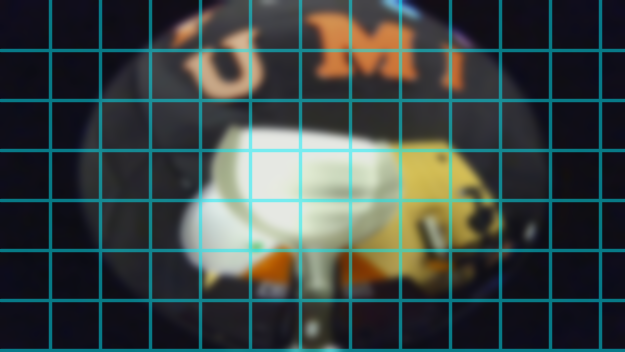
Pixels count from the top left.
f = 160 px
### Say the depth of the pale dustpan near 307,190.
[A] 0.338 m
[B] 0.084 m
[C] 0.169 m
[C]

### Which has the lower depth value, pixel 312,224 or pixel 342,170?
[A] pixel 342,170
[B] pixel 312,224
[B]

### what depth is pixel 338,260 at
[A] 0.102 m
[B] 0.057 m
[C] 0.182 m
[A]

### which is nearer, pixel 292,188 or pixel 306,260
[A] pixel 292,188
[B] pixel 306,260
[B]

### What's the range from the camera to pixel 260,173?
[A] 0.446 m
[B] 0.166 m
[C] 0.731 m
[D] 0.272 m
[B]

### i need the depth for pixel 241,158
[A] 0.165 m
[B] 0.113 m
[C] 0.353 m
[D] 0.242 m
[A]

